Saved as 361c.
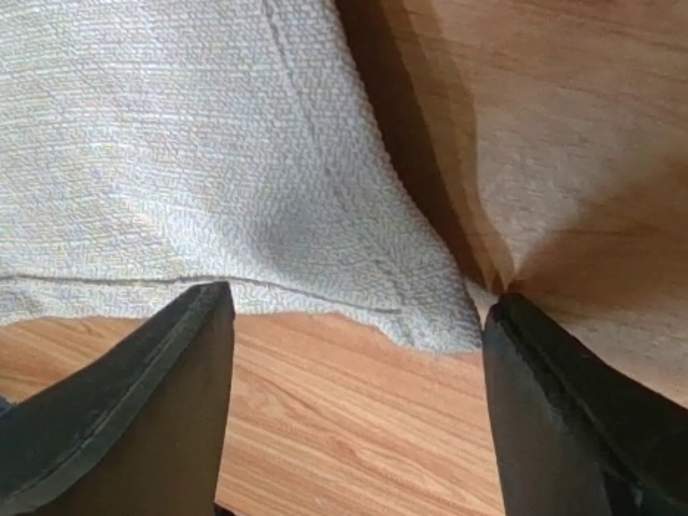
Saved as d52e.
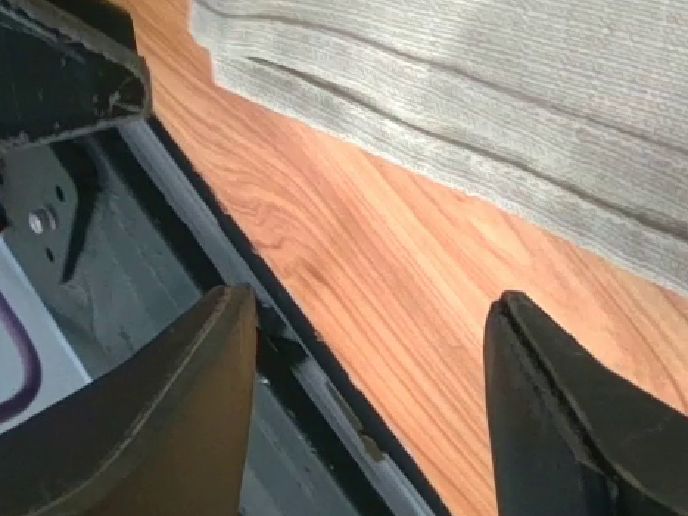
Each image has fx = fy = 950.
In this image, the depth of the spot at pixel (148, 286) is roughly 0.333 metres.
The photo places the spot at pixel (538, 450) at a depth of 0.096 metres.
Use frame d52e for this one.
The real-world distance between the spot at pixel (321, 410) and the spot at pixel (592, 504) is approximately 0.217 metres.
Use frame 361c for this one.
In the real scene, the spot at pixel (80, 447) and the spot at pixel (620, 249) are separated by 0.075 metres, point to point.
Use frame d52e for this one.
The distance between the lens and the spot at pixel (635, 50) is 0.154 metres.
